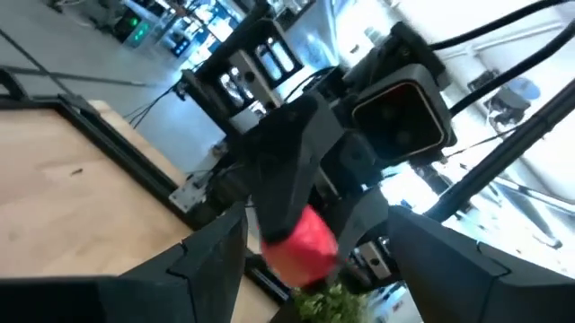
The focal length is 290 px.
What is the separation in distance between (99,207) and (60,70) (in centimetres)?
271.2

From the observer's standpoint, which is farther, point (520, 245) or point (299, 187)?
point (520, 245)

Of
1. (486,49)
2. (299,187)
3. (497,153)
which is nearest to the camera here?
(299,187)

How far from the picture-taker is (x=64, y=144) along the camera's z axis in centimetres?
51.8

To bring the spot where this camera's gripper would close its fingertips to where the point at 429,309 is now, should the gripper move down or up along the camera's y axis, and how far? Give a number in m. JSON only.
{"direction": "down", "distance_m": 0.021}

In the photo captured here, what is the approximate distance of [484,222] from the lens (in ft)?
14.47

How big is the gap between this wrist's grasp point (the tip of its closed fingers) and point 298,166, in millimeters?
25

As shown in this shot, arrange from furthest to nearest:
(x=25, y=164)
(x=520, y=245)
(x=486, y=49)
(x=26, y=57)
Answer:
(x=520, y=245) → (x=486, y=49) → (x=26, y=57) → (x=25, y=164)

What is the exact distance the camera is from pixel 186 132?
11.461 ft

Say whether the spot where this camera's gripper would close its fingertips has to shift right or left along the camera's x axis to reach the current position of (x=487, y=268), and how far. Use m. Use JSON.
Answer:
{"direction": "right", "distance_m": 0.032}

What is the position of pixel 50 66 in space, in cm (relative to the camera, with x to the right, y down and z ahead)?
(-196.5, -80.4, 236.5)

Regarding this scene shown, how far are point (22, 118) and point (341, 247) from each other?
60.9 centimetres

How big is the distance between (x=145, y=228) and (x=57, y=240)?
0.15m

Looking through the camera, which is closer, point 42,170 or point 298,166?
point 298,166

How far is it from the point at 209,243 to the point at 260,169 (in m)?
0.07

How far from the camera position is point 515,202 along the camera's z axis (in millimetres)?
3810

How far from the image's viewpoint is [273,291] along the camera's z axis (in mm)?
659

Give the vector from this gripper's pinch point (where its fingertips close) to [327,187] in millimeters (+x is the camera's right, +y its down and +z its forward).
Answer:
(13, -4, 72)

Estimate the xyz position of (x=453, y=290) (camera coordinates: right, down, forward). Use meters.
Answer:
(0.040, 0.031, 0.070)

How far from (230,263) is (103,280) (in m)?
0.05

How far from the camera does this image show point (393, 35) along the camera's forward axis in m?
0.22

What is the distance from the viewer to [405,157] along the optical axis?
18.8 cm

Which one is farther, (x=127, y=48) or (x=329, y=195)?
(x=127, y=48)

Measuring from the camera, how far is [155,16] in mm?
4711

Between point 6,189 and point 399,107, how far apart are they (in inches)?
19.10

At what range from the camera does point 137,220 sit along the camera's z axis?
520 millimetres

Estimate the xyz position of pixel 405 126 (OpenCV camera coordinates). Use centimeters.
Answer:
(7.2, -2.3, 17.9)
